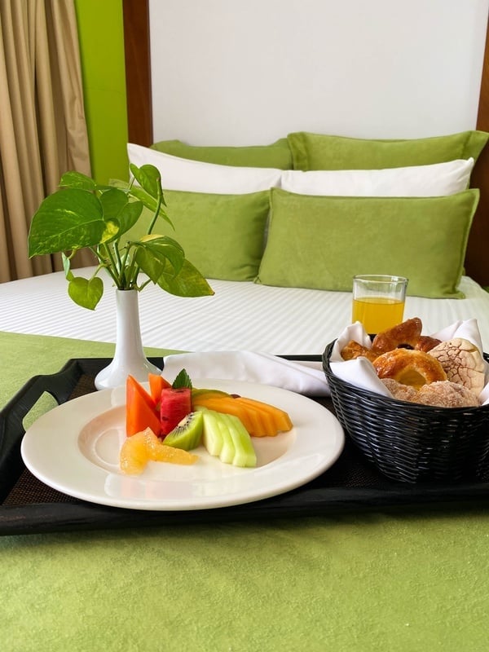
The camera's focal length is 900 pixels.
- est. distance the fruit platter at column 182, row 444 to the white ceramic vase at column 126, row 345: 212 millimetres.
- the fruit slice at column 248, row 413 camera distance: 814 millimetres.
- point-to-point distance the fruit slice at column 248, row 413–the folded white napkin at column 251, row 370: 174 millimetres.
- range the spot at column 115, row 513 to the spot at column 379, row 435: 228 millimetres.
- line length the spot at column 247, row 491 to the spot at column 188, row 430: 97 millimetres.
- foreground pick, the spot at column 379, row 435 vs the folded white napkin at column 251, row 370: The spot at column 379, row 435.
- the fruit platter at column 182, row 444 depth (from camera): 783 millimetres.
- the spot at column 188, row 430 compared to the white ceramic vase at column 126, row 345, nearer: The spot at column 188, row 430.
